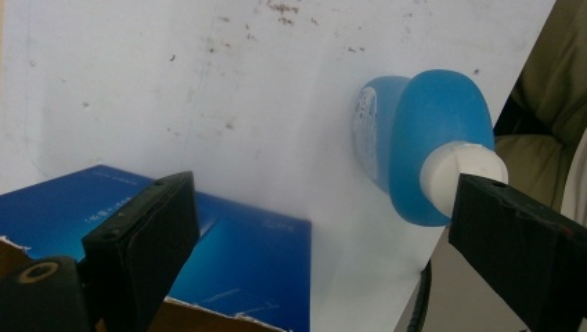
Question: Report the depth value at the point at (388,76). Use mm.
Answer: Roughly 275 mm

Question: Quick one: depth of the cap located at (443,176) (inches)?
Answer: Roughly 4.9 in

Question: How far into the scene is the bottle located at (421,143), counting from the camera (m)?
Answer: Roughly 0.143 m

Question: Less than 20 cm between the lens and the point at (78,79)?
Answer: No

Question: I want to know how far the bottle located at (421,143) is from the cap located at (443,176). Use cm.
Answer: Roughly 2.3 cm

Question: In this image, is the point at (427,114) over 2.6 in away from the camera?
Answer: Yes

